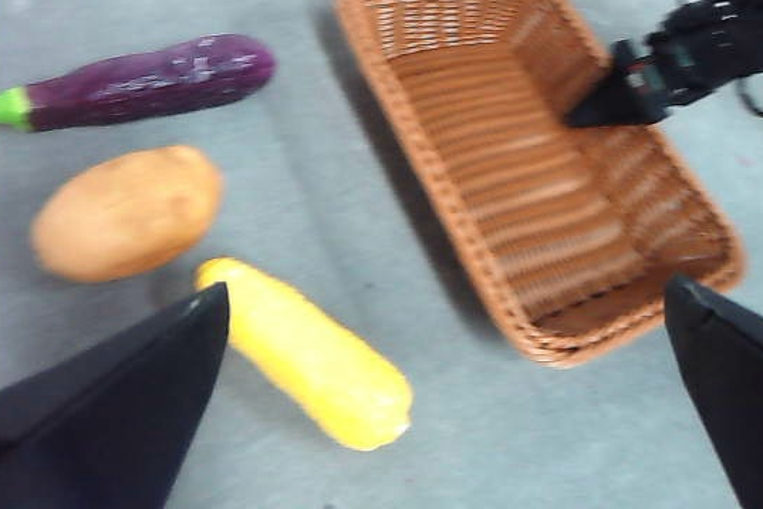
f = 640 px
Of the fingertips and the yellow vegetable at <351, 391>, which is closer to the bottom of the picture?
The yellow vegetable at <351, 391> is closer to the bottom edge than the fingertips.
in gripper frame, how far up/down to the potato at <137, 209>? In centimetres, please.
The gripper's vertical error to the potato at <137, 209>, expressed in its own frame, is 6.0 cm down.
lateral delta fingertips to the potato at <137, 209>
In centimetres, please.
Measured sideways from the fingers, the position of the potato at <137, 209> is 15.5 cm to the left.
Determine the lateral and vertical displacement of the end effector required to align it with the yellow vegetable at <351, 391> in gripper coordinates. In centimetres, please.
The sideways and vertical offset from the gripper's axis to the yellow vegetable at <351, 391> is 4.8 cm to the left and 14.2 cm down.
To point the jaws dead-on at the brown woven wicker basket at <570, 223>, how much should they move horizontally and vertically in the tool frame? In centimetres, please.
To center the brown woven wicker basket at <570, 223> on the tool axis, the gripper moves 8.9 cm to the right and 13.3 cm down.
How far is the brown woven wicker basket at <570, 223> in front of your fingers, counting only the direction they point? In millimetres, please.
Measured along the approach axis, the fingertips are short of the brown woven wicker basket at <570, 223> by 317 mm.
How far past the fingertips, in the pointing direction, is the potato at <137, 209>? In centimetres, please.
The gripper's remaining advance to be level with the potato at <137, 209> is 17.9 cm.
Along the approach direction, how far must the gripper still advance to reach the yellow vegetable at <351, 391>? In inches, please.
The approach-axis offset between the TCP and the yellow vegetable at <351, 391> is 5.7 in.
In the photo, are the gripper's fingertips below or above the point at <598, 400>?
In the photo, the gripper's fingertips are above the point at <598, 400>.
